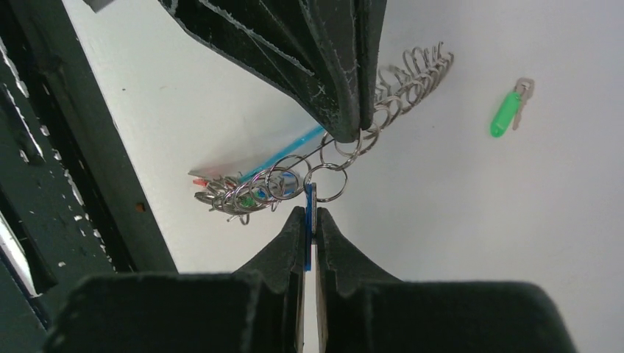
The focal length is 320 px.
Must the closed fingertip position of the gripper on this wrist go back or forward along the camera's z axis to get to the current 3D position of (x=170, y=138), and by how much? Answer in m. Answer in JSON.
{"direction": "forward", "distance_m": 0.091}

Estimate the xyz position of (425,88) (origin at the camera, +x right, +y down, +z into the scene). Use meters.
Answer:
(0.102, -0.082, 0.292)

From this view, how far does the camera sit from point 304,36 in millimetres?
94

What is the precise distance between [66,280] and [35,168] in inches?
3.46

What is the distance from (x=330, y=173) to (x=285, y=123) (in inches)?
2.37

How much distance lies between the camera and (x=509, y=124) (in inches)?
13.00

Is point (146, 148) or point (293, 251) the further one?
point (146, 148)

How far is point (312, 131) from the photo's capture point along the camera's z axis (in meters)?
0.271

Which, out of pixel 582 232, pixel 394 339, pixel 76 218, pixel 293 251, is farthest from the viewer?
pixel 582 232

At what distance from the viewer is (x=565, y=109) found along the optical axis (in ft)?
1.141

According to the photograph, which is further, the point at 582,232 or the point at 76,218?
the point at 582,232

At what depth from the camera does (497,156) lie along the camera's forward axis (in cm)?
33.5

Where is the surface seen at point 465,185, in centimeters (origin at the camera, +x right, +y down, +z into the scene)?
(15.9, 0.9, 33.2)

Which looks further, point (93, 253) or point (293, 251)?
point (93, 253)

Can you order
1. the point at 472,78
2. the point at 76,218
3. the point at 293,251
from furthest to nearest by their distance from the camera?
the point at 472,78
the point at 76,218
the point at 293,251

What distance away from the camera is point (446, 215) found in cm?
33.4

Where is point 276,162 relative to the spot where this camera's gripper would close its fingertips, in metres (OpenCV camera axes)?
(-0.031, -0.029, 0.119)

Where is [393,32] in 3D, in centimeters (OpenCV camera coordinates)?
(6.8, -12.4, 27.1)

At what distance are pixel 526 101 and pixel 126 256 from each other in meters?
0.411

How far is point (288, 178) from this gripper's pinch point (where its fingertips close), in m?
0.130

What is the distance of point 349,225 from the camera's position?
0.994 ft

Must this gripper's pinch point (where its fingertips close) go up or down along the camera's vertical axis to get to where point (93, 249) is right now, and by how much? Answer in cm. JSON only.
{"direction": "down", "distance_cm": 3.9}

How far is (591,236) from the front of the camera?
1.350 ft

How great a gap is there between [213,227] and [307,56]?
0.658 feet

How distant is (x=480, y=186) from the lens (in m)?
0.338

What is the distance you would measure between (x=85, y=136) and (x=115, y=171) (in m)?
0.033

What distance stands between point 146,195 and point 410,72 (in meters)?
0.245
